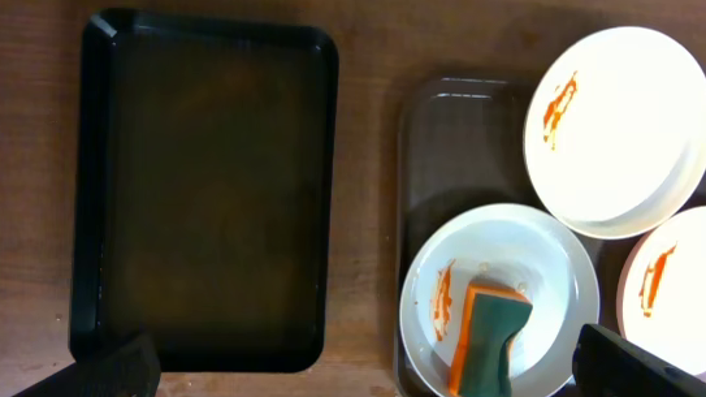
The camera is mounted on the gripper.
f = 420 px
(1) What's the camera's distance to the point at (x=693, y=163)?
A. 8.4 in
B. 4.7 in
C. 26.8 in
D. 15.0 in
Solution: D
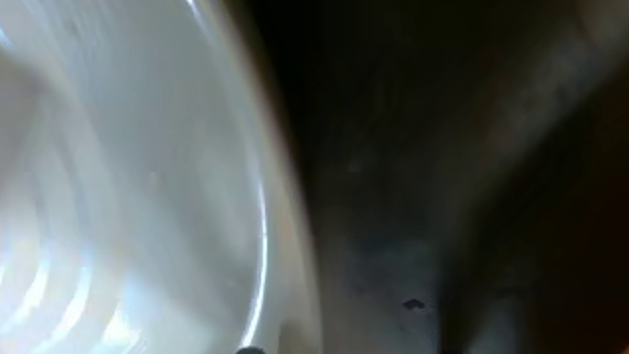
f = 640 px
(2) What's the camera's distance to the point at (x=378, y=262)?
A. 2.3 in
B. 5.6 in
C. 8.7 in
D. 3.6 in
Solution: D
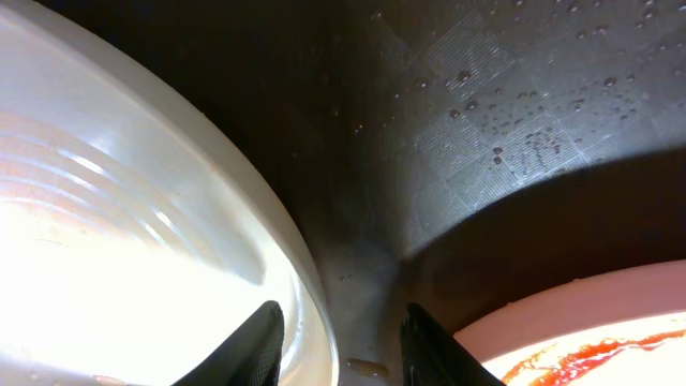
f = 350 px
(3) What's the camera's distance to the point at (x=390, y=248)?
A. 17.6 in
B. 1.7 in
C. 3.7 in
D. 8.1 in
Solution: C
